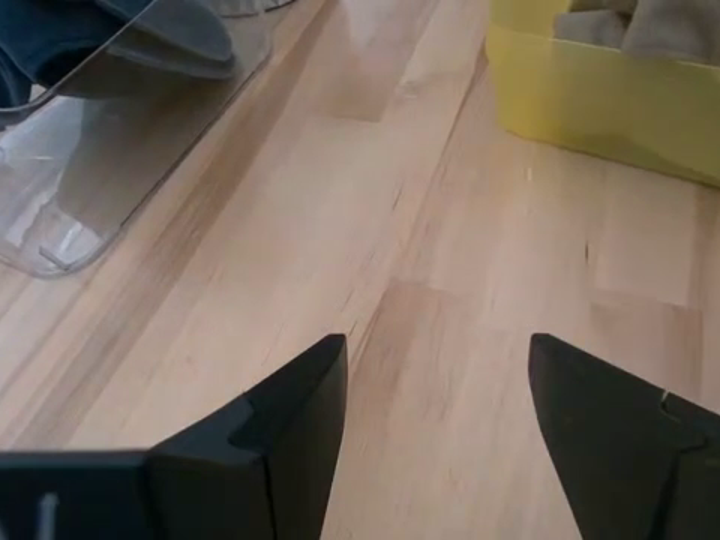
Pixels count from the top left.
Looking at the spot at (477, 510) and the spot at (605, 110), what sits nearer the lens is the spot at (477, 510).
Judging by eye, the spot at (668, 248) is 225 millimeters from the camera.
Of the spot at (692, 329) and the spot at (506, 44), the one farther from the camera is the spot at (506, 44).
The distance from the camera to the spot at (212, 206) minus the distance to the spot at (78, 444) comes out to 67 millimeters.
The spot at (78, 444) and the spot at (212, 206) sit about 140 millimeters from each other.
